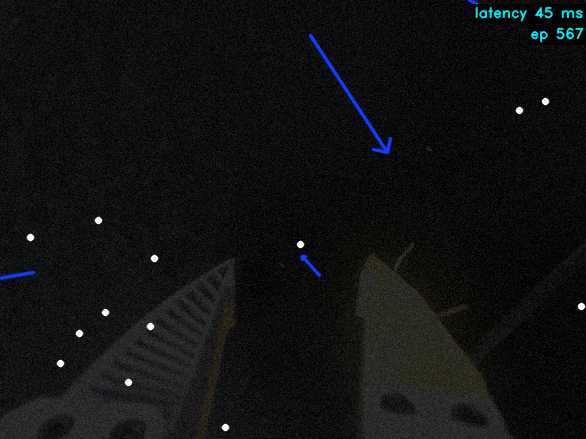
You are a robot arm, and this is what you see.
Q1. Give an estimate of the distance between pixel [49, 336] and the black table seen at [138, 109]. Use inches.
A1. 2.9 inches.

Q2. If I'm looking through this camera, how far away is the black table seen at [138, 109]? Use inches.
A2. 4.6 inches.

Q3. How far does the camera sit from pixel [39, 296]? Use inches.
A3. 5.0 inches.

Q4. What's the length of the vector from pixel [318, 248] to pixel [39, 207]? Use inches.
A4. 3.3 inches.

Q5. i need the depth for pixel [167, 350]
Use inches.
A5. 3.4 inches.

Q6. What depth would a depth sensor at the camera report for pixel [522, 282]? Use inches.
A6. 4.8 inches.

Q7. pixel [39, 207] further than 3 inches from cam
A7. Yes.

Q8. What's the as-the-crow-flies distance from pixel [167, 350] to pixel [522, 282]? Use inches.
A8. 3.9 inches.

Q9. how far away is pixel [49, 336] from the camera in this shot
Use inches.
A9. 5.1 inches.

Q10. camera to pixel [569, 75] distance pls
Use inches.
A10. 4.4 inches.

